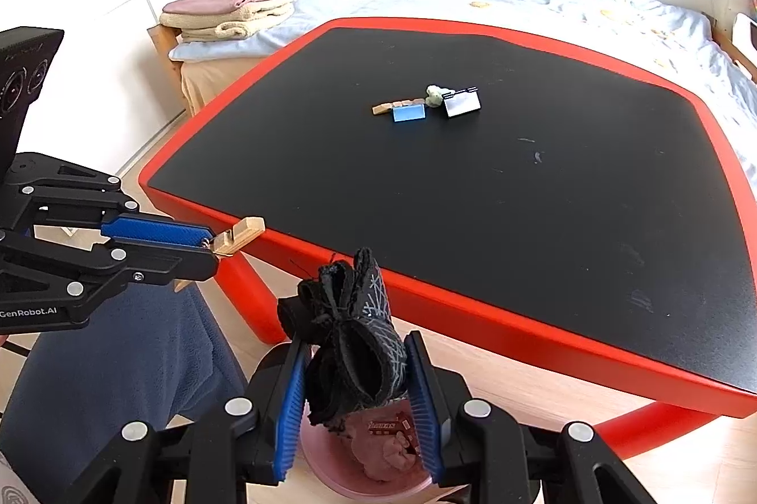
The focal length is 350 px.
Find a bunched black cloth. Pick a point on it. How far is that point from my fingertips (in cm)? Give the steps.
Where the fingertips would meet: pixel (357, 353), depth ≈ 12.9 cm
Bunched black cloth: pixel (355, 337), depth ≈ 10.0 cm
Forward = object depth - fingertip depth = 10.0 - 12.9 = -2.9 cm
Right of the fingertips ≈ -0.1 cm
Down from the fingertips ≈ -1.3 cm
Straight-line distance = sqrt(forward^2 + right^2 + down^2) = sqrt((-2.9)^2 + (-0.1)^2 + (-1.3)^2) = 3.2 cm
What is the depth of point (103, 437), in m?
0.189
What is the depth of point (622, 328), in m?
0.173
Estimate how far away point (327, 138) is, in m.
0.331
